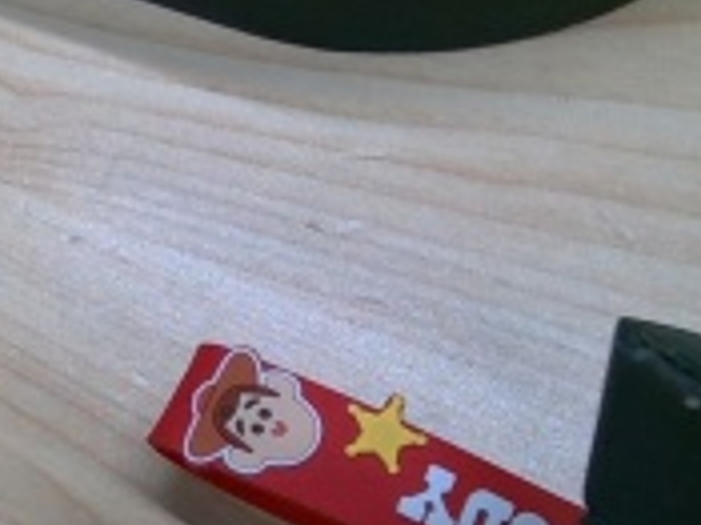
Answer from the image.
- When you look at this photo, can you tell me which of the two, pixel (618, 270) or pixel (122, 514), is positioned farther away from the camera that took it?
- Pixel (618, 270)
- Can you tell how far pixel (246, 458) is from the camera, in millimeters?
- 111 millimetres
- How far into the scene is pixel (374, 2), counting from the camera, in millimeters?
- 154 millimetres
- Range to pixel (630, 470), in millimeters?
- 91 millimetres
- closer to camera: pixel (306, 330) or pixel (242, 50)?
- Pixel (306, 330)
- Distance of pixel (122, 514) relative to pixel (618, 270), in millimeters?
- 84 millimetres
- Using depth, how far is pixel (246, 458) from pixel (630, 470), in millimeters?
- 45 millimetres
